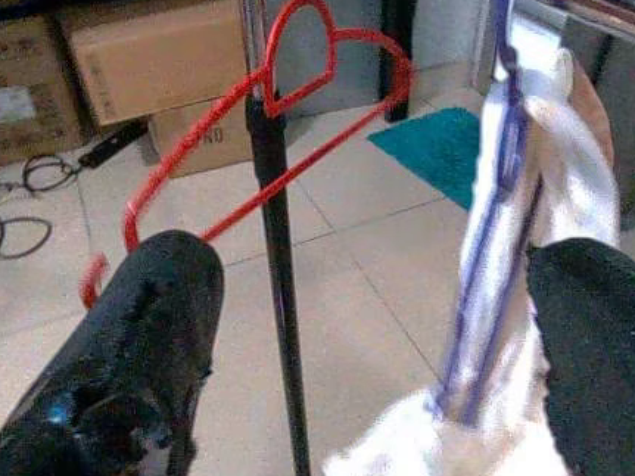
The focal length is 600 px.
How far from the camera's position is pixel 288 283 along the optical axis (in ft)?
1.94

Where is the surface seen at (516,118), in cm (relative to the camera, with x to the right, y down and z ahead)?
(7.1, -4.2, 20.8)

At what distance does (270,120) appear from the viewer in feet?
1.55

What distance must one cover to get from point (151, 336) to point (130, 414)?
0.01 metres

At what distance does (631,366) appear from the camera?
7.0 centimetres

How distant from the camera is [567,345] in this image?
86 millimetres

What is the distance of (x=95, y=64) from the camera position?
1371mm

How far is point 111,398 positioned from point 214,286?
0.04 metres

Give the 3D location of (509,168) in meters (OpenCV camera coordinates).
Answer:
(0.070, -0.025, 0.216)

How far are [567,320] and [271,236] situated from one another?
48.1cm

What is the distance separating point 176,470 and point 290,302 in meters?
0.53

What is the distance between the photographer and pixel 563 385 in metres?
0.09

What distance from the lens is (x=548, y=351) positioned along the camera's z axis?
0.309 ft

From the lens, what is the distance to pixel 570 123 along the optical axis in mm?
211

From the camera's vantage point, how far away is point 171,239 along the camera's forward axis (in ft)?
0.32

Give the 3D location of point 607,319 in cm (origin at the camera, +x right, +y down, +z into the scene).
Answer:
(3.8, 1.1, 7.7)
